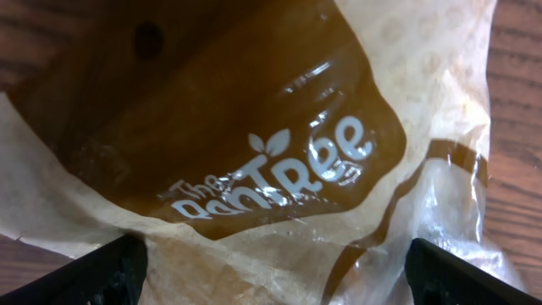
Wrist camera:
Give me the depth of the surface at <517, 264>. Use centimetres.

13.6 cm

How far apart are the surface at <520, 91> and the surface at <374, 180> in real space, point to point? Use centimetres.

5.8 cm

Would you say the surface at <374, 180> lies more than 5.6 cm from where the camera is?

yep

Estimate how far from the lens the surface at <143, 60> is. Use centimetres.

7.1 cm

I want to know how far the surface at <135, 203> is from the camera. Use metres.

0.086 m

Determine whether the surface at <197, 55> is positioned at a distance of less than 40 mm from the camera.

nope

